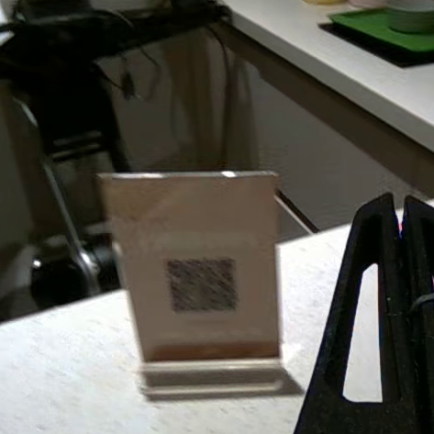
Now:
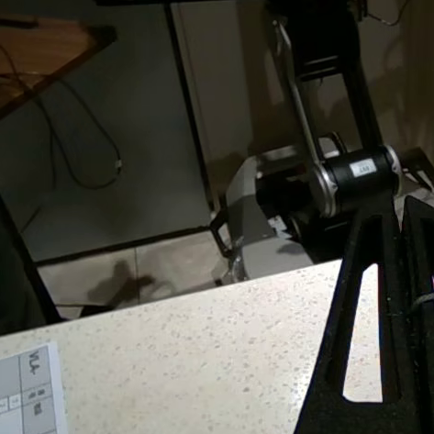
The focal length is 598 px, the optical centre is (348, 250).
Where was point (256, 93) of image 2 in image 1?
[31, 178]
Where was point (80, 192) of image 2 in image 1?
out of view
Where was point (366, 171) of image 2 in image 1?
hidden
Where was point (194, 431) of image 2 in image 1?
out of view
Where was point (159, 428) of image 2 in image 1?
out of view
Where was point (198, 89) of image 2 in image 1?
out of view
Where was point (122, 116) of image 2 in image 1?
out of view
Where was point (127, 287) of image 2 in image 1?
out of view
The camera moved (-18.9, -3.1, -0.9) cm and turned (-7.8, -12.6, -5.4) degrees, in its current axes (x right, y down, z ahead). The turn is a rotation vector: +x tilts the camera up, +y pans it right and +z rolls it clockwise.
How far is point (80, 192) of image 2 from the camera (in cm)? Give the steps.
In image 1: out of view, so can't triangulate
Depth by eye ≈ 165.6 cm
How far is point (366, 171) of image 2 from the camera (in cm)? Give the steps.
In image 1: hidden, so can't triangulate
Depth by eye ≈ 123.4 cm
